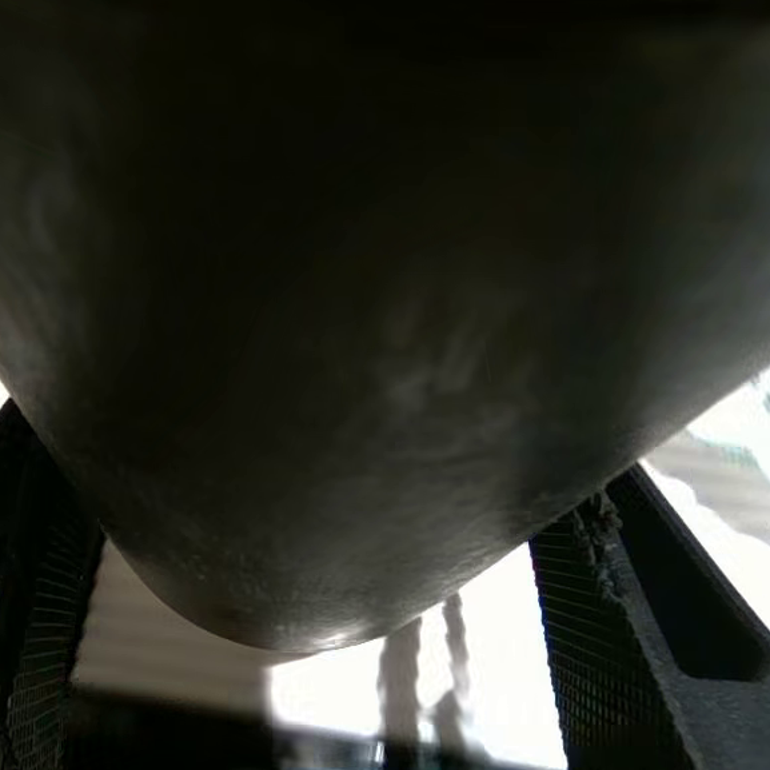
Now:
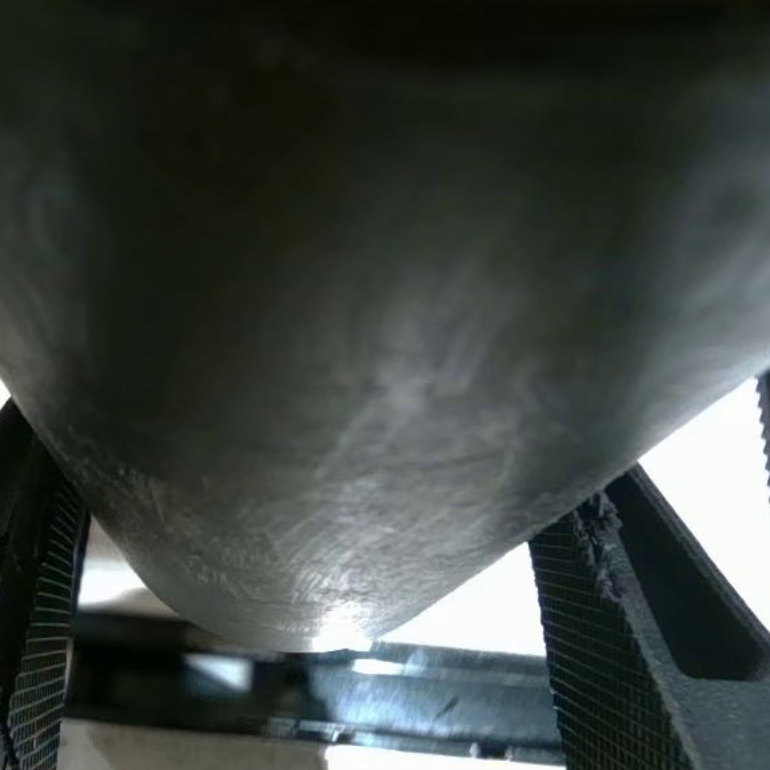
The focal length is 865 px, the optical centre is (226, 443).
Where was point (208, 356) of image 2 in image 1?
on the gripper
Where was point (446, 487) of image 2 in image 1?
on the gripper
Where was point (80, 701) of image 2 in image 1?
out of view
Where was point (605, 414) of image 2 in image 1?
on the gripper
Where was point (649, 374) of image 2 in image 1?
on the gripper
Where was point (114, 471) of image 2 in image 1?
on the gripper
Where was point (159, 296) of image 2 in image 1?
on the gripper
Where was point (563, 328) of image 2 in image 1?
on the gripper
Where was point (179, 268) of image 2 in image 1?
on the gripper
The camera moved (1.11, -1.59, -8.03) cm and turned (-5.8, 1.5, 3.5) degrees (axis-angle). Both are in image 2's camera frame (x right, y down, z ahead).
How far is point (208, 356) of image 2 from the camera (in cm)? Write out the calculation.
Same point in image 1: it moves with the camera, so can't triangulate
Depth ≈ 5.4 cm
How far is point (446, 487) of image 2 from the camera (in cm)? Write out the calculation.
Same point in image 1: it moves with the camera, so can't triangulate
Depth ≈ 6.9 cm
